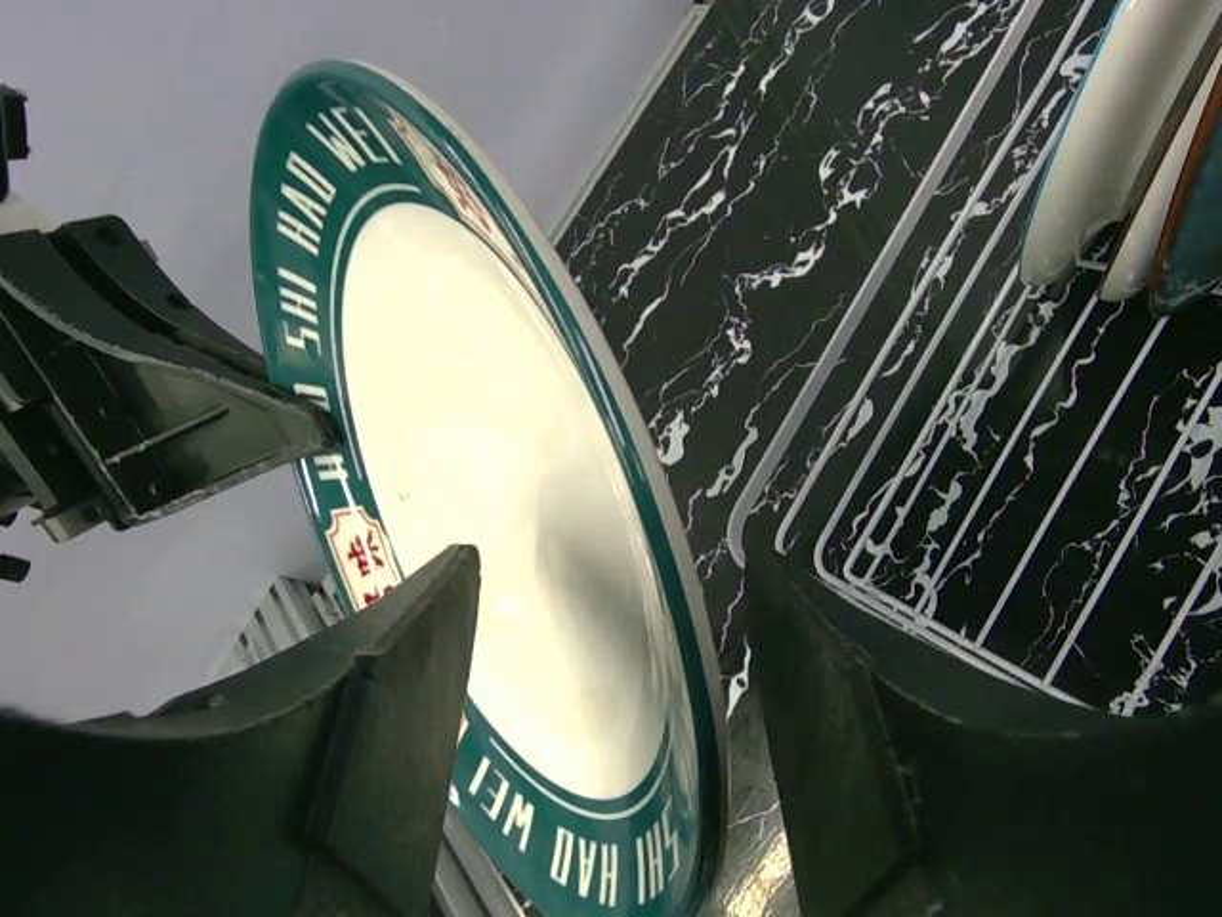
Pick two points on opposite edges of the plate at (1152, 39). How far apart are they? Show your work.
True span ≈ 2.6 cm
Edge pixels: (1068, 115), (1146, 152)
Span in pixels = √((1146 - 1068)² + (152 - 115)²) = 86 px
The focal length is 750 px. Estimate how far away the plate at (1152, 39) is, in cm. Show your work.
Depth = focal length · true span / span in pixels = 750 · 2.6 / 86 = 22.7 cm
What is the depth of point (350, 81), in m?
0.128
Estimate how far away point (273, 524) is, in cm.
72.9
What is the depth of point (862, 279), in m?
0.463
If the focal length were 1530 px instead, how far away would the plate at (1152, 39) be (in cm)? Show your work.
Depth = focal length · true span / span in pixels = 1530 · 2.6 / 86 = 46.3 cm
